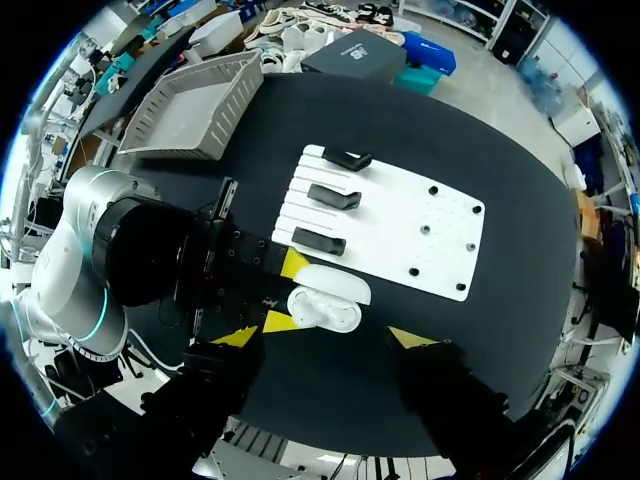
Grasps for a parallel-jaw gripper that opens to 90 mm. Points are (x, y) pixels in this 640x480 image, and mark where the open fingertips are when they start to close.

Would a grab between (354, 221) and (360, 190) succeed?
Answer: Yes

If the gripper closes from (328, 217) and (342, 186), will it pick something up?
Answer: Yes

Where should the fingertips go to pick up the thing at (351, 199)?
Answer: [[330, 216], [338, 187]]

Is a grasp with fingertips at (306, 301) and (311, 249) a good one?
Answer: No

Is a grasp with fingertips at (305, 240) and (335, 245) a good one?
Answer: No

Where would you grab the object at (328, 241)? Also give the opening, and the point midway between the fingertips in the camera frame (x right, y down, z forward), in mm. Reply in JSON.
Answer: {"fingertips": [[315, 258], [324, 227]], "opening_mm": 42, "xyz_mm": [-5, -11, 275]}

